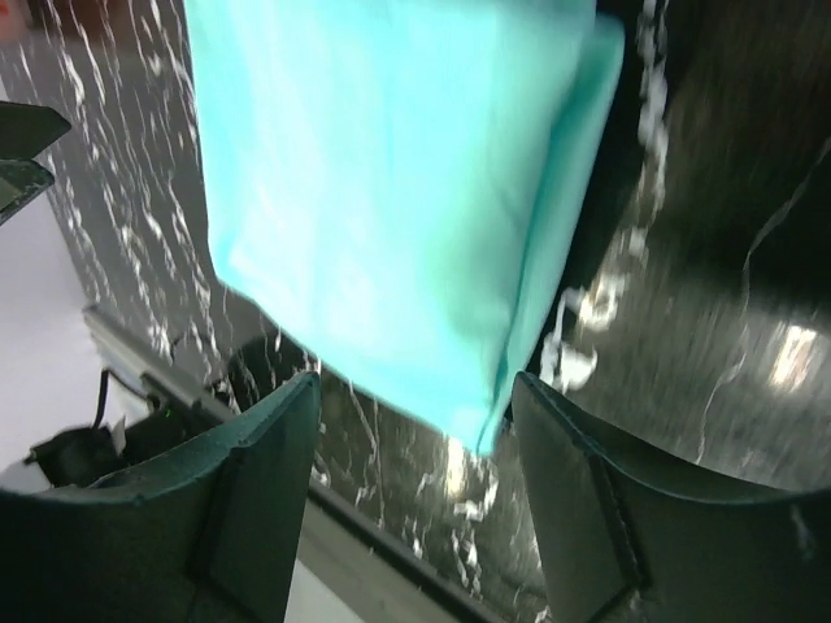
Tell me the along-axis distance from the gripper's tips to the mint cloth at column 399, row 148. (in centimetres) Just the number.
8.1

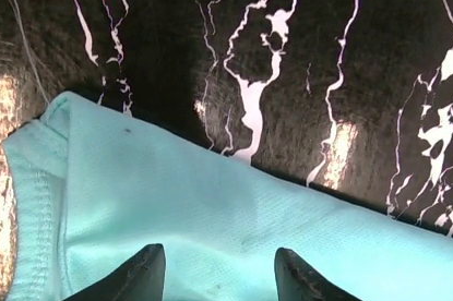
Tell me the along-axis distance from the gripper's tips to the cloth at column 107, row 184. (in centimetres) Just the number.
3.3

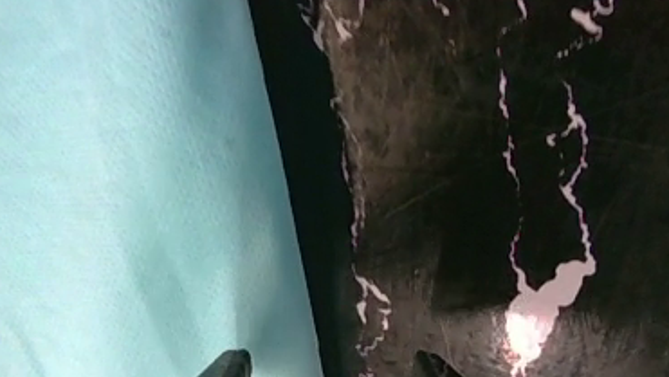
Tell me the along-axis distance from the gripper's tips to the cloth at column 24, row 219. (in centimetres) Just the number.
3.0

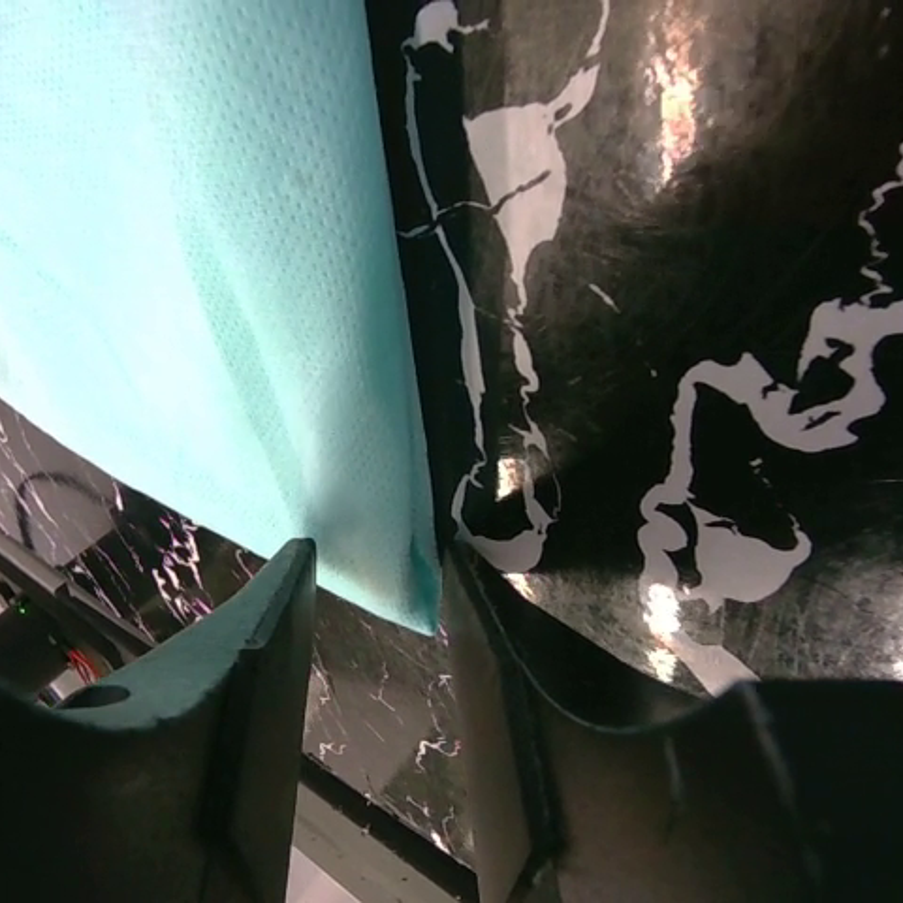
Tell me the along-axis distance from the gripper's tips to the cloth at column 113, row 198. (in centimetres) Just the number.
2.7

